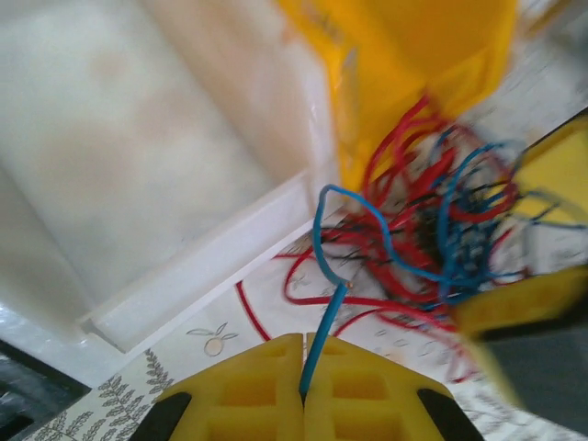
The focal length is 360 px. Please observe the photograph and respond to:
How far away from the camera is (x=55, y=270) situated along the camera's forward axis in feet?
0.451

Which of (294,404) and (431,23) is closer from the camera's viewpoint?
(294,404)

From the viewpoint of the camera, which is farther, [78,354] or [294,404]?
[78,354]

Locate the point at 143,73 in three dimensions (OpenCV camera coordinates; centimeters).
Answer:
(-7.9, -7.6, 18.3)

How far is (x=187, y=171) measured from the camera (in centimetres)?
17.8

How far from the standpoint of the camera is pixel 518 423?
0.189 m

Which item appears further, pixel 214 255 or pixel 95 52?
pixel 95 52

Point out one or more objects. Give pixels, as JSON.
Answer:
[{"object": "blue cable", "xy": [323, 335]}]

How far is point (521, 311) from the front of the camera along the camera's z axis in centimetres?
11.0

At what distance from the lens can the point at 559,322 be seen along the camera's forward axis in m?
0.095

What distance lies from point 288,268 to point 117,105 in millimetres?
118

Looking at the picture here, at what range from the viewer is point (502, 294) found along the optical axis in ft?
0.408

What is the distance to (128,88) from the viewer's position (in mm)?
180

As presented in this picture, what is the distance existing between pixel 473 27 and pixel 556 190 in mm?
95

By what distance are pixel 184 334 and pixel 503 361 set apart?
12.8 cm

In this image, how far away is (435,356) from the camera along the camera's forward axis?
0.187m

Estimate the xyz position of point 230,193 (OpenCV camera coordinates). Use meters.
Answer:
(-0.034, -0.014, 0.181)

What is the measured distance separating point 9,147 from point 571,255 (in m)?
0.313
